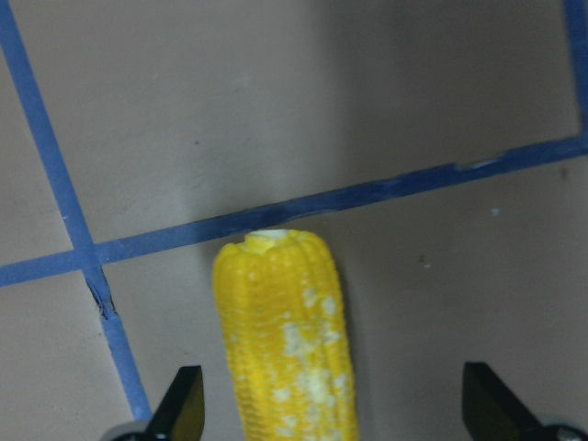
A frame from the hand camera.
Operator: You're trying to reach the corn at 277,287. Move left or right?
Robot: Left
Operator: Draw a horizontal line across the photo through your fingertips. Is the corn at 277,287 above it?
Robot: Yes
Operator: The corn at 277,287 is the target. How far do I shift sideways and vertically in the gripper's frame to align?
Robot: Left 2.0 cm, up 3.2 cm
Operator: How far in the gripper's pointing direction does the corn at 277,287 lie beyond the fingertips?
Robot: 0.6 cm
